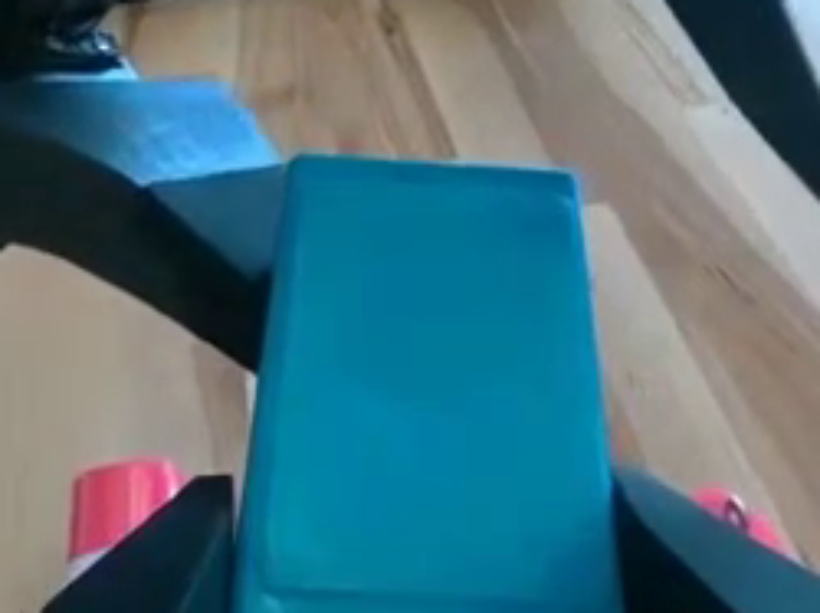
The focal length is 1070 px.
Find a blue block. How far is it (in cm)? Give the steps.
Location: (428, 591)
Edge pixels: (255, 431), (605, 452)
Span in the image = sqrt((605 - 255)^2 + (452 - 431)^2) = 351 px
Real span ≈ 3.2 cm
Depth = focal length * real span / span in the image = 1070 * 3.2 / 351 = 9.8 cm
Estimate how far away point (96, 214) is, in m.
0.134
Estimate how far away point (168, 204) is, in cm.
13.2
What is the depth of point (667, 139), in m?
0.394
